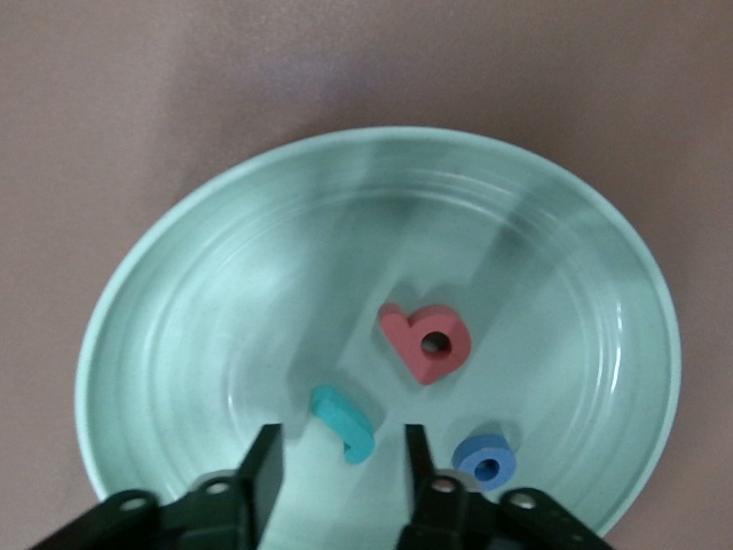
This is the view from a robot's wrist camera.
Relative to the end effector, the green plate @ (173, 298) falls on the left.
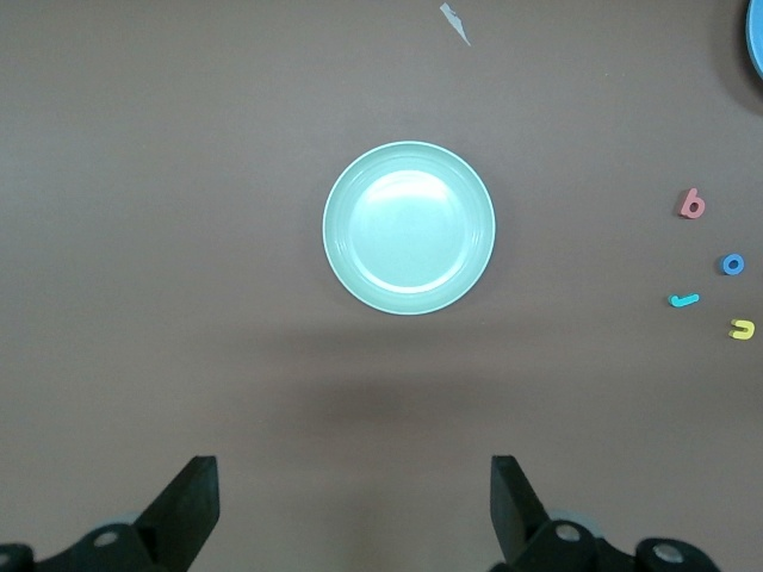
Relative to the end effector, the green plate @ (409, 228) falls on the right.
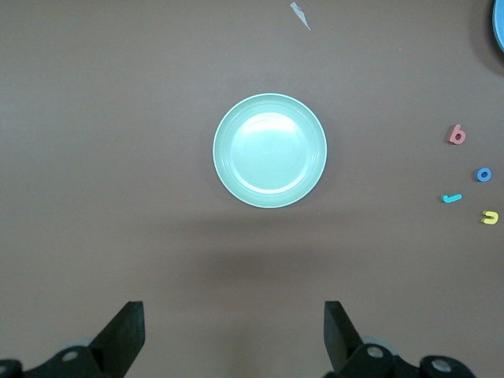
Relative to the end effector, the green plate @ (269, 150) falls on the right.
